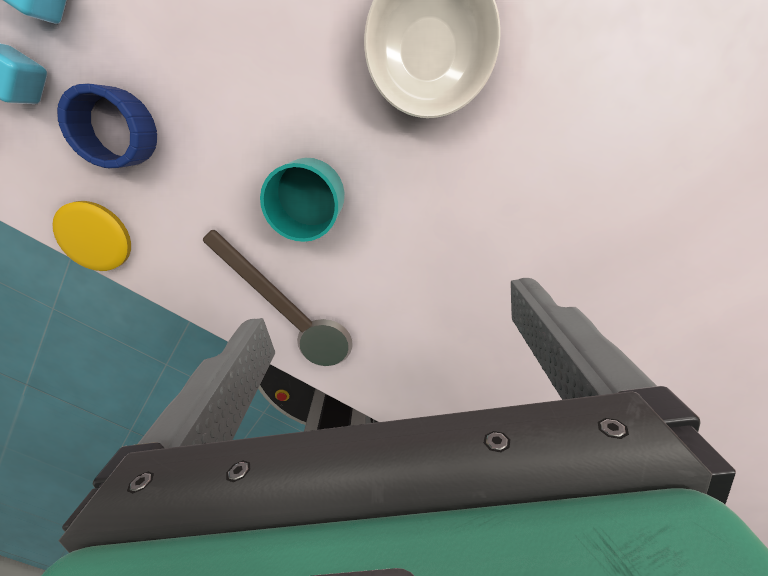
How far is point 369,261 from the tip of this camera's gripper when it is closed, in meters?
0.216

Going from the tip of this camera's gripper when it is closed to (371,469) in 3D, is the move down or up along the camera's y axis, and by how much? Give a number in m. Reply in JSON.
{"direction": "down", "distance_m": 0.020}

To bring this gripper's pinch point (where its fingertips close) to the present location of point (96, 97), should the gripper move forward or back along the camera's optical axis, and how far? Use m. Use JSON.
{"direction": "forward", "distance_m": 0.143}

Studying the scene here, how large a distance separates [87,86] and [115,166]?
6.0 centimetres

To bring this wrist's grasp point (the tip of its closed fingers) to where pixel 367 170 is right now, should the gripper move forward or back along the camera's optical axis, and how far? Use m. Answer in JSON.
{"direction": "forward", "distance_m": 0.173}

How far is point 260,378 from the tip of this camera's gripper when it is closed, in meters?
0.060

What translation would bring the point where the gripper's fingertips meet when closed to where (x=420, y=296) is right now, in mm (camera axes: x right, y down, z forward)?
(38, -5, 228)

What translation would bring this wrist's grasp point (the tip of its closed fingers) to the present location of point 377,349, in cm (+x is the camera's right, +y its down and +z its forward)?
(-0.9, 5.8, 25.8)

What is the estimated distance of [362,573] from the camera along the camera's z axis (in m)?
0.050

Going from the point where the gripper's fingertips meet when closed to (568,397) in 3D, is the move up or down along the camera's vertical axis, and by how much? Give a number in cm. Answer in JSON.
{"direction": "down", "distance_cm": 2.0}

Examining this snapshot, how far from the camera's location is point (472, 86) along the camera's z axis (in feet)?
0.935

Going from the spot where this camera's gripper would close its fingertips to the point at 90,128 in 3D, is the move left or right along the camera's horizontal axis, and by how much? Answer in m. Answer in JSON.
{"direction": "left", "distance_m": 0.263}

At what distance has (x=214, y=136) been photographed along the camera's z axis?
326 millimetres

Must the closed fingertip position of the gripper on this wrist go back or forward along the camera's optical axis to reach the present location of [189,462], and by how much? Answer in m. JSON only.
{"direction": "back", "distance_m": 0.089}

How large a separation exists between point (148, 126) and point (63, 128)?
6.3 cm

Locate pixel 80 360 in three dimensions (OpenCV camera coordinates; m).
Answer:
(-1.247, 0.298, 1.478)

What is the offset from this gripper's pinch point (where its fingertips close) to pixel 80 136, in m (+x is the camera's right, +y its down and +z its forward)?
(-0.262, -0.144, 0.145)

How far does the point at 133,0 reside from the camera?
11.22 inches

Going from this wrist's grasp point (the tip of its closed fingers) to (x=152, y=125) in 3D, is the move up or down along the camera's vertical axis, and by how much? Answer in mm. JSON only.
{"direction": "up", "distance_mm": 157}

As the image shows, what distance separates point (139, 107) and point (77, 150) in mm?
63
